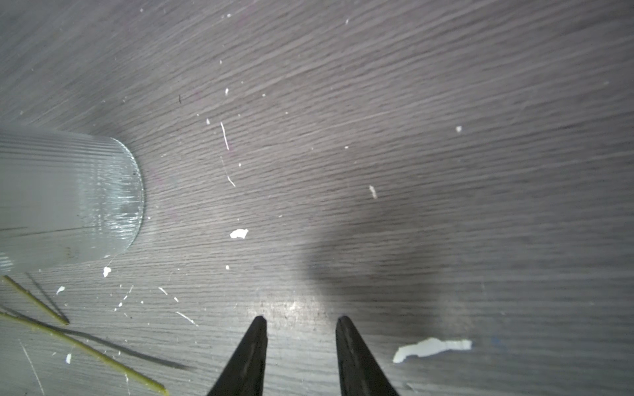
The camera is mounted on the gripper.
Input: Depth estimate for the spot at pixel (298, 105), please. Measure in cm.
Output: 11.8 cm
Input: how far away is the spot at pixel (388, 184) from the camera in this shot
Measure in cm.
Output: 10.4 cm
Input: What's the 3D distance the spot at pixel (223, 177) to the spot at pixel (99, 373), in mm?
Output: 209 mm
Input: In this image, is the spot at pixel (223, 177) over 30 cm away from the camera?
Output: No
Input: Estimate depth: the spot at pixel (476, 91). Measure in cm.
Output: 9.1 cm
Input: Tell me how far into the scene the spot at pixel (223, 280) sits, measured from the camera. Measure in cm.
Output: 14.0 cm
